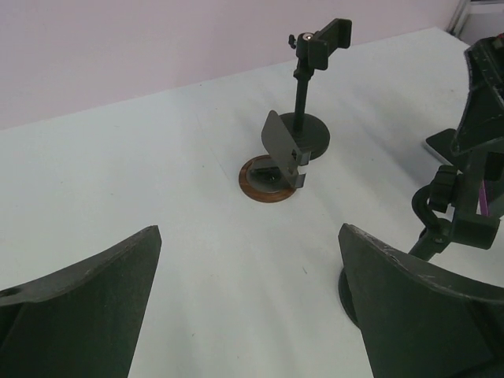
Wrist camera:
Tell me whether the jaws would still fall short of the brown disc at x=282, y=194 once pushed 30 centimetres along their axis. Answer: No.
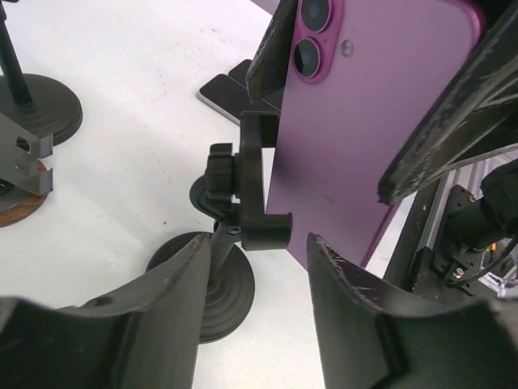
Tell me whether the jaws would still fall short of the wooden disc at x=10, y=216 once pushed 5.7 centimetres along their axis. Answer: Yes.
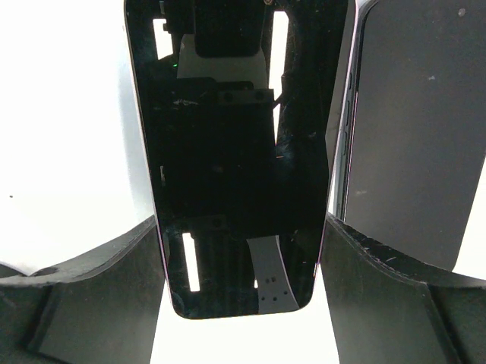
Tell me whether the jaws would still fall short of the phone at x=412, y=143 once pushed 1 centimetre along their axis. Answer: Yes.
